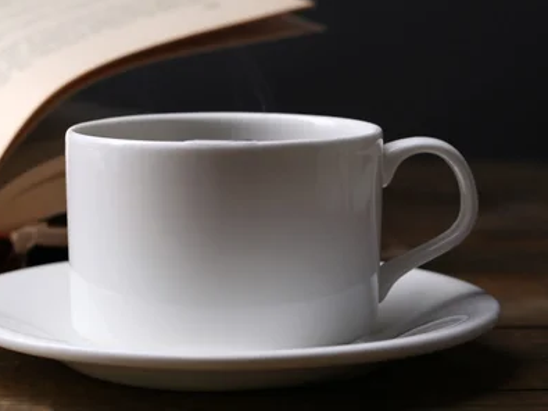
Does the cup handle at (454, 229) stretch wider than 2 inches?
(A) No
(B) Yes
A
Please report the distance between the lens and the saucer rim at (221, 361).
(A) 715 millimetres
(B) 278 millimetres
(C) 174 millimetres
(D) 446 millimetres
D
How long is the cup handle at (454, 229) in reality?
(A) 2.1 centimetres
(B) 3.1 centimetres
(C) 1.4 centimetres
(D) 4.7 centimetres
D
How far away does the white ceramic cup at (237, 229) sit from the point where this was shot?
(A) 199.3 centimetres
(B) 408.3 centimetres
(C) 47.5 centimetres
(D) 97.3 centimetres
C
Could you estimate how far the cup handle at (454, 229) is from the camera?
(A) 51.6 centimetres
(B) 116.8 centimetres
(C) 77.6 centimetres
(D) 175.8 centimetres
A
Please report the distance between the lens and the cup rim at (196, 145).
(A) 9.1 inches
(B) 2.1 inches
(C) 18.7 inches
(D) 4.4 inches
C
